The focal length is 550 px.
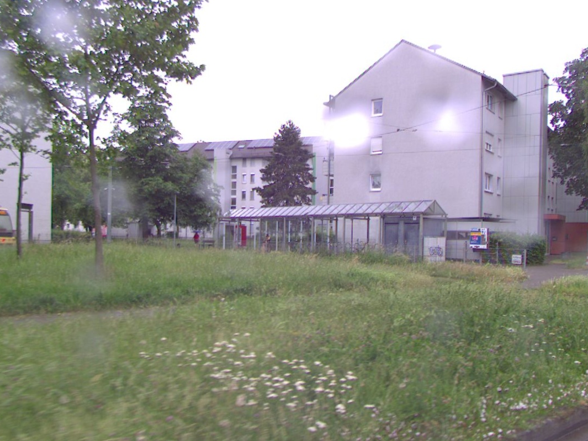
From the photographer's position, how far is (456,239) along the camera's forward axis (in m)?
30.3

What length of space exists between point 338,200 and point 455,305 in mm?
35420

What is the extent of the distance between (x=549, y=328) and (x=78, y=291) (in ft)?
27.5

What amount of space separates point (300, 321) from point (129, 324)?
203 centimetres

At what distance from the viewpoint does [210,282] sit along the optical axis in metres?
12.5

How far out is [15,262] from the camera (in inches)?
661

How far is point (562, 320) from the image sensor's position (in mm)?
6689

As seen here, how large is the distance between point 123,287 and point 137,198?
34.7 m

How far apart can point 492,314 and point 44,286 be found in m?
7.99

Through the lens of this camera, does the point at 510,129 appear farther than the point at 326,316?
Yes

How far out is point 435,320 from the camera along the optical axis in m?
6.10

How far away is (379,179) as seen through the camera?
4029 cm

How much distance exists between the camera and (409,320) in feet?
20.2

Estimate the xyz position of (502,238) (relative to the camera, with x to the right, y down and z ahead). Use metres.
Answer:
(10.46, 0.88, 28.09)

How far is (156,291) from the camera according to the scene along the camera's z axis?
11211mm

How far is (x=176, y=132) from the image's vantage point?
154ft

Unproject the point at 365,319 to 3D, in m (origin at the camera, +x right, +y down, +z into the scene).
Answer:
(0.88, 1.17, 6.75)

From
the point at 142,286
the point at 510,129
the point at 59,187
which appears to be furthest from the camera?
the point at 59,187

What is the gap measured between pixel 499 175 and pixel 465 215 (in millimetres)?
5191

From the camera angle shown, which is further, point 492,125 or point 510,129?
point 510,129

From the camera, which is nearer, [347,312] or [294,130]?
[347,312]

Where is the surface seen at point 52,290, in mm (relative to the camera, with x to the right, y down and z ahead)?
(-4737, 1313, 10486)

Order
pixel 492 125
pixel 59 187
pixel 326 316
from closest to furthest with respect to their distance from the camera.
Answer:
pixel 326 316, pixel 492 125, pixel 59 187
